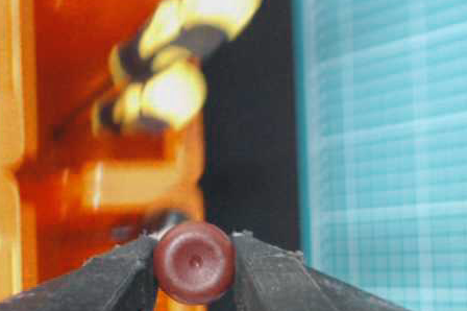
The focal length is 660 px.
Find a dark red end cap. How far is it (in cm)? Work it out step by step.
Position in the image: (193, 262)
Endpoints: (194, 222), (194, 305)
Apparent span = 305 − 222 = 83 px
True span ≈ 1.8 cm
Depth = focal length × true span ÷ apparent span = 660 × 1.8 ÷ 83 = 14.3 cm
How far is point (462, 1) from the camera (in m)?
0.38
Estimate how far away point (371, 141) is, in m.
0.43
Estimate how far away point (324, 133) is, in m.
0.45
